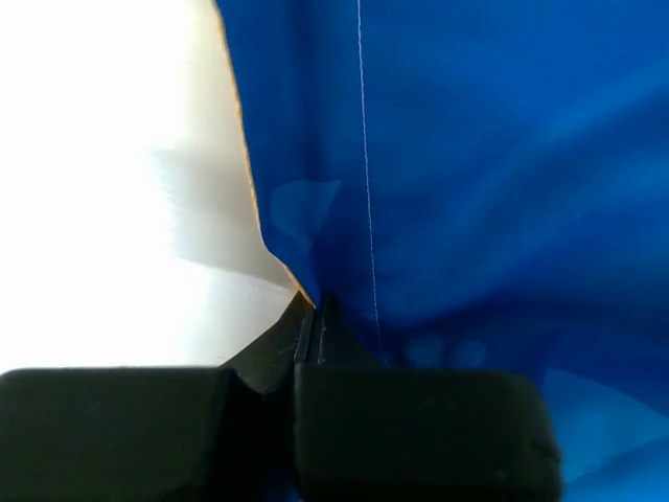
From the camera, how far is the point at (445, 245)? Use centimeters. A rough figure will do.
About 13 centimeters
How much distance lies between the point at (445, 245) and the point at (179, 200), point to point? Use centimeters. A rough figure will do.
About 8 centimeters
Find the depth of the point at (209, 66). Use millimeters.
About 106 millimeters
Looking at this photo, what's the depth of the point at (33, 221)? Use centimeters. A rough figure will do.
About 11 centimeters
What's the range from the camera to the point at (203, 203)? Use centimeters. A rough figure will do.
About 12 centimeters
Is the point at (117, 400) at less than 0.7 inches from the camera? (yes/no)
No
